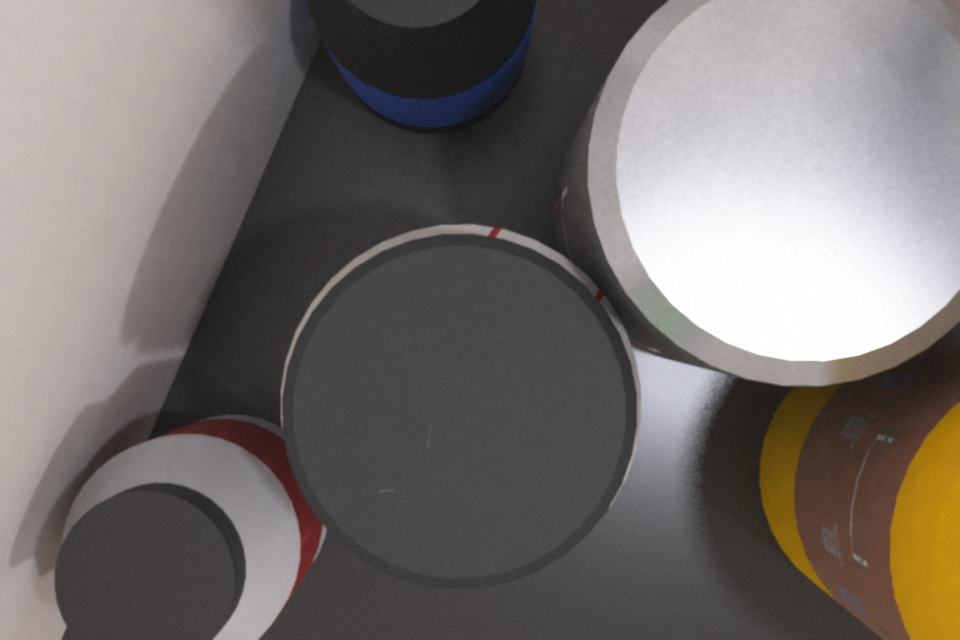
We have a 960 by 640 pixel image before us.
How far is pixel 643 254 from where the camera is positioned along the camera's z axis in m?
0.24

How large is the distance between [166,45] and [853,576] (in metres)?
0.14

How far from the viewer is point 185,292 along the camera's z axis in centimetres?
33.1

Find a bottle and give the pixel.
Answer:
(187, 537)

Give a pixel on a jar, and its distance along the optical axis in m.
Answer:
(460,406), 0.250 m

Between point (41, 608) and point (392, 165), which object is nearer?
point (41, 608)

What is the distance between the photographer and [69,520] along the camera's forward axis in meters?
0.29

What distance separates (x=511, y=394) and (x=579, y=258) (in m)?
0.06

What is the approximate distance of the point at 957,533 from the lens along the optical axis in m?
0.22

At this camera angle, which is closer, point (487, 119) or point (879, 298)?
point (879, 298)

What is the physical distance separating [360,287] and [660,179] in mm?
50

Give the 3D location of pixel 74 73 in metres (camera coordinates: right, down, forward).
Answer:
(-0.050, -0.030, 0.197)

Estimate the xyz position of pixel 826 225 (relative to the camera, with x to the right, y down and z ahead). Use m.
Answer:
(0.052, -0.014, 0.239)

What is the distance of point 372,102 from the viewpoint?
0.33 meters

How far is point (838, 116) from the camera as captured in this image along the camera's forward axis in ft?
0.79

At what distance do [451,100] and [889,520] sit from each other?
0.384ft

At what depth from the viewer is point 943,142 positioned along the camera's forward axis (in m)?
0.24

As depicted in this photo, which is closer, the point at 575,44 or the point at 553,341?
the point at 553,341

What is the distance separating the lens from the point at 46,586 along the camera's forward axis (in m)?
0.32
